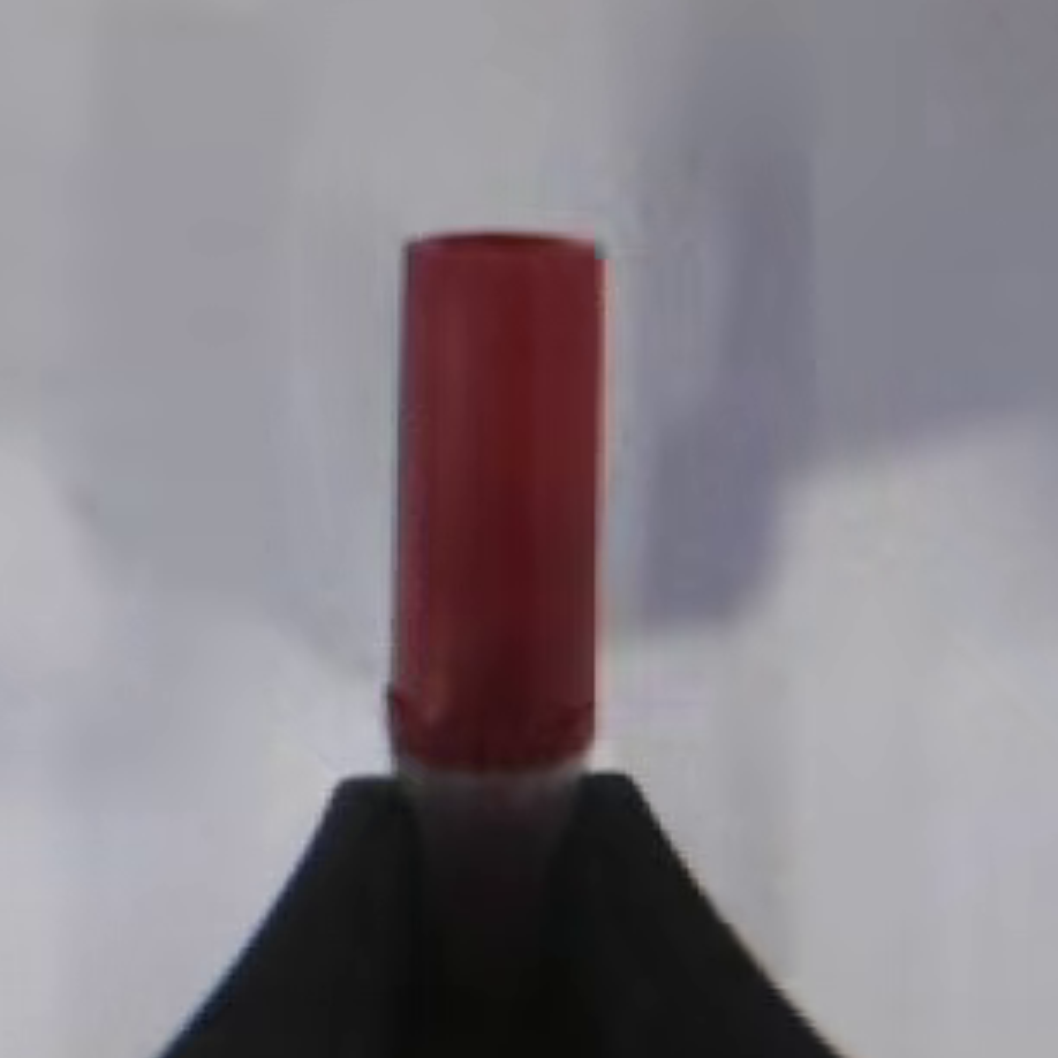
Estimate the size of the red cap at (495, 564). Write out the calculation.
Actual size ≈ 3.3 cm
Edge pixels: (488, 770), (508, 231)
Size in the image = √((508 − 488)² + (770 − 231)²) = 539 px
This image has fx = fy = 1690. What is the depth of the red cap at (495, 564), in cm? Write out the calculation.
Distance = focal length × actual size ÷ size in the image = 1690 × 3.3 ÷ 539 = 10.3 cm
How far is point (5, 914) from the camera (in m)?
0.153
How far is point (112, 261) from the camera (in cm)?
13.1
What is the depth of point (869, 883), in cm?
14.4
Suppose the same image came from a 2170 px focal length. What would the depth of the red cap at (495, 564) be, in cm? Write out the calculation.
Distance = focal length × actual size ÷ size in the image = 2170 × 3.3 ÷ 539 = 13.3 cm
